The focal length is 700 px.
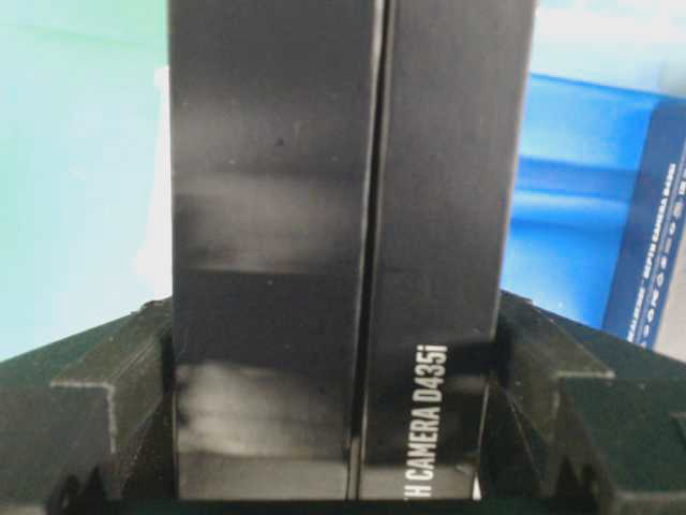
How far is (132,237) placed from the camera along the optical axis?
1.364ft

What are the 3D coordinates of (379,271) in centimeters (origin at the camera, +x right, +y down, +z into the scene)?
(0.6, 0.1, 11.0)

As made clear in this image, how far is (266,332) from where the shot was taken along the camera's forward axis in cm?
11.2

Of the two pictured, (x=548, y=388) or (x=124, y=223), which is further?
(x=124, y=223)

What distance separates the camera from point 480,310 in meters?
0.113

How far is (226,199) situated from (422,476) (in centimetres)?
5.9

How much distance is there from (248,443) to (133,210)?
0.319 meters

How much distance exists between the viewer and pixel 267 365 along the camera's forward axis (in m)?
0.114

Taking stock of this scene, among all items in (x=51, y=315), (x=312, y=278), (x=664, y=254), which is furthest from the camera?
(x=51, y=315)

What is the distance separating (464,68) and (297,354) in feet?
0.168

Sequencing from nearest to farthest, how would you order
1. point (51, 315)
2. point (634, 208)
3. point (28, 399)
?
point (28, 399) < point (634, 208) < point (51, 315)

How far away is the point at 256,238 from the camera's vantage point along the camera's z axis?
107 millimetres

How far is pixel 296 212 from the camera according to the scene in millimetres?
106

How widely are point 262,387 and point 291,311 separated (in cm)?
1.4

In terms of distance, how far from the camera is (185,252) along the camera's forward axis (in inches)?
4.26

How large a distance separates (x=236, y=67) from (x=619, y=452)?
71 mm

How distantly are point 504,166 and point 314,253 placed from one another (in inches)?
1.25

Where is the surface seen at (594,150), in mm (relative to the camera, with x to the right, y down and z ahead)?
(137, -63, 376)

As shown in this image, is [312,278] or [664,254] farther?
[664,254]

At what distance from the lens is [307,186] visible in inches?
4.13

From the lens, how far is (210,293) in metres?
0.110

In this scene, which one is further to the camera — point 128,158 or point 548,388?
point 128,158

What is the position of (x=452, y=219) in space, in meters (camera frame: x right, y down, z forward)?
(0.018, -0.007, 0.108)
